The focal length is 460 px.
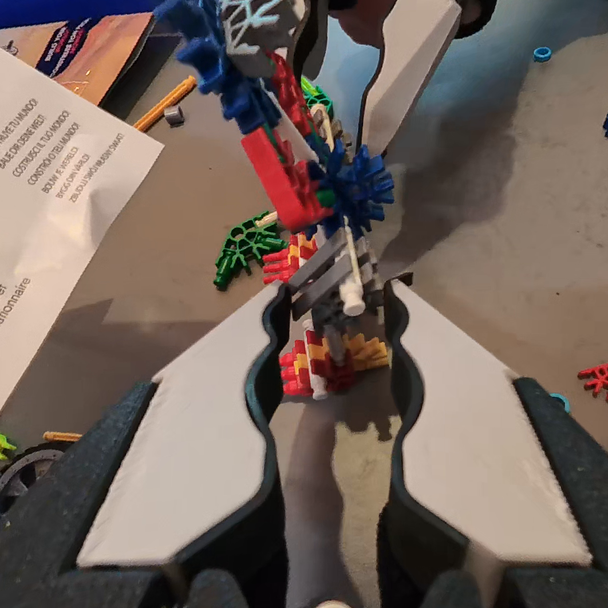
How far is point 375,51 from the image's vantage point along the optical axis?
30.5 centimetres

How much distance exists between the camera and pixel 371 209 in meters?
0.14

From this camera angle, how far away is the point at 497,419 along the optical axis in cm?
8.0

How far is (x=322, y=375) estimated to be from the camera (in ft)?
0.55

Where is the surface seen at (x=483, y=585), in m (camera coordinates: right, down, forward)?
(0.025, 0.039, 0.059)

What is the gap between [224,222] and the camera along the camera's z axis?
0.25 metres

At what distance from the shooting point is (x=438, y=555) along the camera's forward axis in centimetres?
6.5

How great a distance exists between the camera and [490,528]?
0.06 metres

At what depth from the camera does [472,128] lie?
25.0 cm

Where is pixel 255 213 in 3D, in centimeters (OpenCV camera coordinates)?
(-2.4, -4.6, 25.0)

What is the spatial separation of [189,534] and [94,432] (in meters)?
0.03

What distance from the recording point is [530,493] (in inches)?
2.60

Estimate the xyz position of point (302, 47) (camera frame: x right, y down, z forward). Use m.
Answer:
(0.001, -0.092, 0.175)
